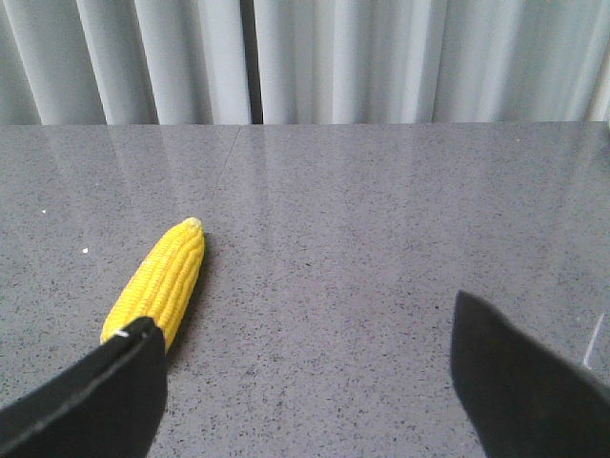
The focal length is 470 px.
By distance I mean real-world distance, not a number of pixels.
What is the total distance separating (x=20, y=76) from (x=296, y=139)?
0.455 meters

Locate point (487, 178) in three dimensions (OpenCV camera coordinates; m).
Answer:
(0.233, -0.049, 0.592)

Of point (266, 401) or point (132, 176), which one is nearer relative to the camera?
point (266, 401)

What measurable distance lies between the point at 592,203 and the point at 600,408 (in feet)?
1.800

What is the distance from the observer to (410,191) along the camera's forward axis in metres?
0.572

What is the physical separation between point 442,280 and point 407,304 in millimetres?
50

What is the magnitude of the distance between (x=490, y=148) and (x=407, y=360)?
0.414 metres

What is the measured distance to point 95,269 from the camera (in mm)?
455

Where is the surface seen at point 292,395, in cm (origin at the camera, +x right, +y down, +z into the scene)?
(-0.7, 12.6, 33.6)

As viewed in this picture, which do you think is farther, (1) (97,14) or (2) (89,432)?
(1) (97,14)

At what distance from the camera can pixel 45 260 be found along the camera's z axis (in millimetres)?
467

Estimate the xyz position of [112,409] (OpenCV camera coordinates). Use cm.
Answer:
(-3.5, 3.5, 8.8)

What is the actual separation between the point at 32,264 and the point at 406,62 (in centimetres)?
56.3

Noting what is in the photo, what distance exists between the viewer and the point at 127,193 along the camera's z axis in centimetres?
58.4

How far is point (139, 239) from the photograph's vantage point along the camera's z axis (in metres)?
0.499

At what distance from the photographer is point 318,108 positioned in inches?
30.07

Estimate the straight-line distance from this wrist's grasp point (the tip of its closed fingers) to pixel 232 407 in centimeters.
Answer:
24.0

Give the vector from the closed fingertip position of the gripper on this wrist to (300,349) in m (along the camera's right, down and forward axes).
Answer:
(-0.004, 0.072, 0.254)

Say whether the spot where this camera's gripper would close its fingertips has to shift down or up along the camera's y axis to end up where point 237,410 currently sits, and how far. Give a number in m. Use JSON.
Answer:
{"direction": "down", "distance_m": 0.101}

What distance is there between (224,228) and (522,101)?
530mm

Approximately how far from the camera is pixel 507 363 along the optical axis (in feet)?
0.291

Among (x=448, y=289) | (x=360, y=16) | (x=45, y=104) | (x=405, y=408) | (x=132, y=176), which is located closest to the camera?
(x=405, y=408)

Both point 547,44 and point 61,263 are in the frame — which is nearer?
point 61,263

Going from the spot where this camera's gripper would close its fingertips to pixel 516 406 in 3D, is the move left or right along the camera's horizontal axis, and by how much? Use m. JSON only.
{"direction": "right", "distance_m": 0.036}

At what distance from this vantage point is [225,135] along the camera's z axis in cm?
73.1

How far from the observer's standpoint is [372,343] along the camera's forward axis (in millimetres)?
374

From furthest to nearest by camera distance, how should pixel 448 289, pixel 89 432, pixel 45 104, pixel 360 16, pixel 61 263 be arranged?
pixel 45 104 > pixel 360 16 > pixel 61 263 > pixel 448 289 > pixel 89 432
